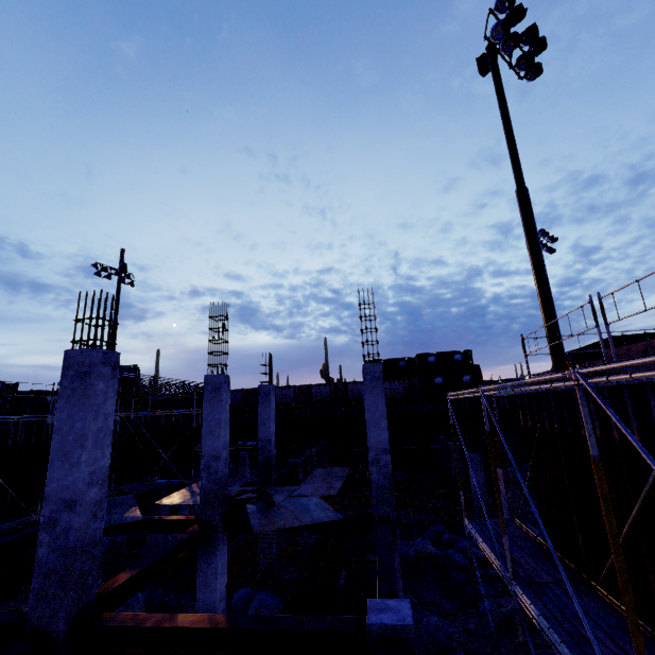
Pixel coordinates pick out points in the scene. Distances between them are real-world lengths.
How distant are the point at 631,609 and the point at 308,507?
26.9 feet

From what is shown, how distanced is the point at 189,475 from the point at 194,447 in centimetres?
1109

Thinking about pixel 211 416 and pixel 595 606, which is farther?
pixel 211 416

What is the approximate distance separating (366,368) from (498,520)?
6432mm

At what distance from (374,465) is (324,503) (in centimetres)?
248

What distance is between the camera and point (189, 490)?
13.7 m

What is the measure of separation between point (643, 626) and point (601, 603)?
2.45 feet

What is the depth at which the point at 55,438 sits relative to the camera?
18.7 feet

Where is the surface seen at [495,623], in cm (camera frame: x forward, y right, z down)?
(899, 443, 783)

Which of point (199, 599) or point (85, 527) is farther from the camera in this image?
point (199, 599)

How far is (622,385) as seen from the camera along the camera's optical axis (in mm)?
5595

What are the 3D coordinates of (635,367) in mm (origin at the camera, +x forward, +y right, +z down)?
(4029, 3689, 493)

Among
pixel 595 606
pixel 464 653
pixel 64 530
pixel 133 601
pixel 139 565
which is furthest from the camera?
pixel 133 601

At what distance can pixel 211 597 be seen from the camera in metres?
9.40

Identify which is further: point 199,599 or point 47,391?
point 47,391

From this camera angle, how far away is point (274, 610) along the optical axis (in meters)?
11.9

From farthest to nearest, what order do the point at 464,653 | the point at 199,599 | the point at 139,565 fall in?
1. the point at 199,599
2. the point at 464,653
3. the point at 139,565

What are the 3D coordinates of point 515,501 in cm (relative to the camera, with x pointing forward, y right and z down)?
(1315, 729, 677)

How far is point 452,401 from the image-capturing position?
32790mm

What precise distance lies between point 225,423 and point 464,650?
27.6ft

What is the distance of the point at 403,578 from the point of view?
42.6 feet

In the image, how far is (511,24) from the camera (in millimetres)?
10671

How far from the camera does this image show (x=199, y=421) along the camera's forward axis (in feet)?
98.7
